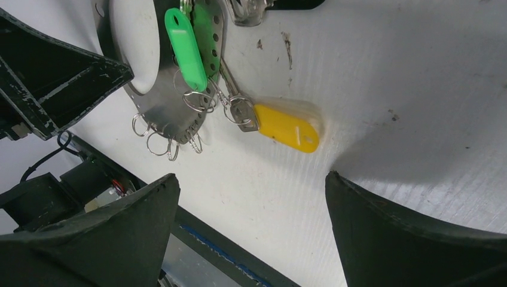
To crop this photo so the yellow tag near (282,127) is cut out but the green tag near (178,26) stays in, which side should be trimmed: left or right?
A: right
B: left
A
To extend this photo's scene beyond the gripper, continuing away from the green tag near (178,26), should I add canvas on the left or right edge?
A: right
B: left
A
